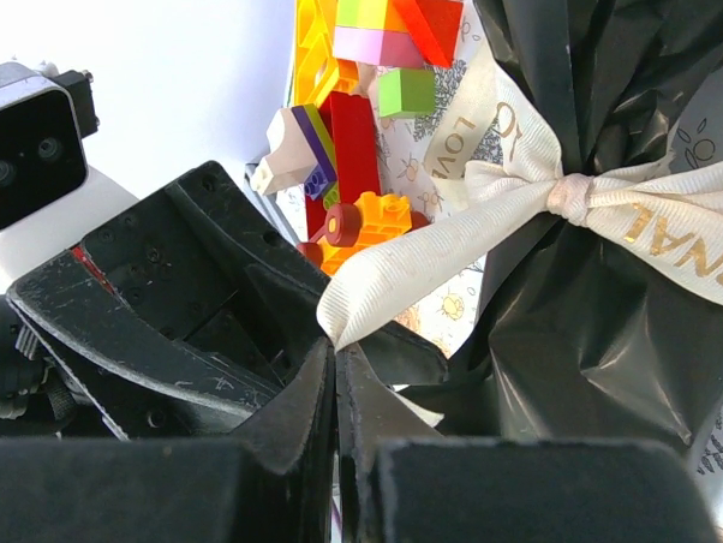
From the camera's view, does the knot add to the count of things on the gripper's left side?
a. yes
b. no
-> b. no
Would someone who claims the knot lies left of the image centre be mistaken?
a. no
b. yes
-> b. yes
